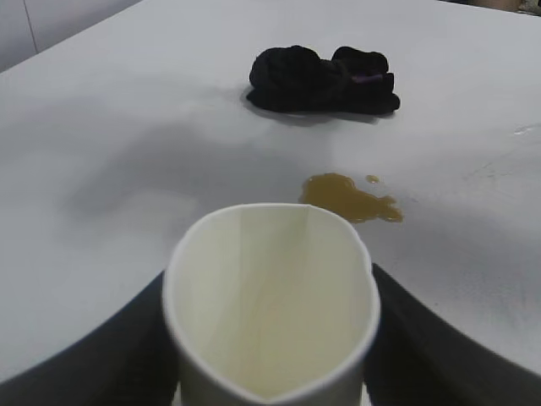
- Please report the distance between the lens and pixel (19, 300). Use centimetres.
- about 19.1 cm
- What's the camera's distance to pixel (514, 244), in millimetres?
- about 252 mm
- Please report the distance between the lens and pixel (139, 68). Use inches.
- about 15.2 in
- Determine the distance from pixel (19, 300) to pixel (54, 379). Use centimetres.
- about 14.7 cm
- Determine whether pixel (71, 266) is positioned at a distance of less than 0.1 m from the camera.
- no
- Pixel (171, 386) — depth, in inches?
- about 4.0 in
